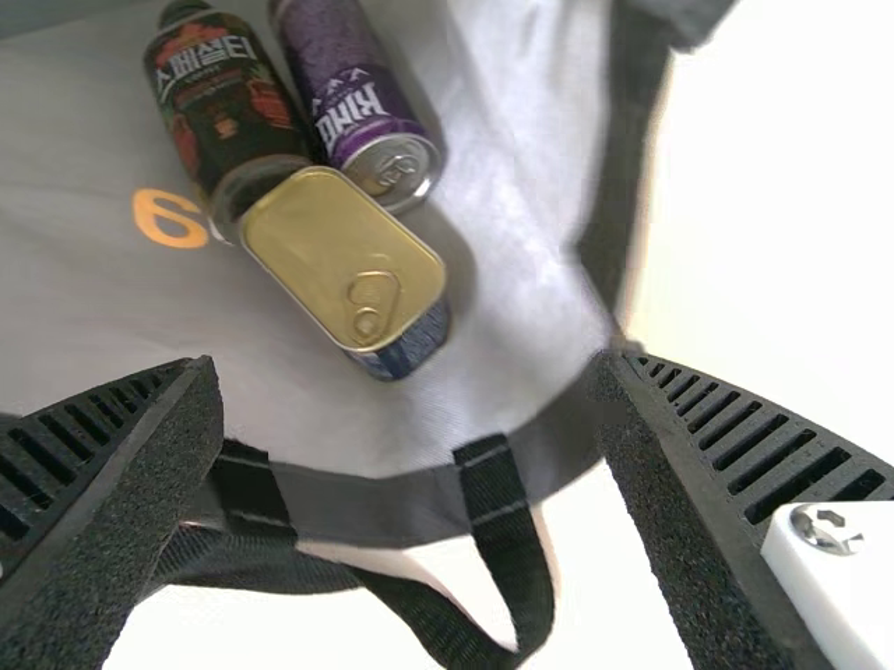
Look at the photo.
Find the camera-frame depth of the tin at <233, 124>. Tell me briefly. 26.3 cm.
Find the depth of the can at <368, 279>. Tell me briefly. 23.2 cm.
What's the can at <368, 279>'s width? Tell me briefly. I'd say 5.4 cm.
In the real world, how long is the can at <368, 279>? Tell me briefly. I'd put the can at <368, 279> at 10.6 cm.
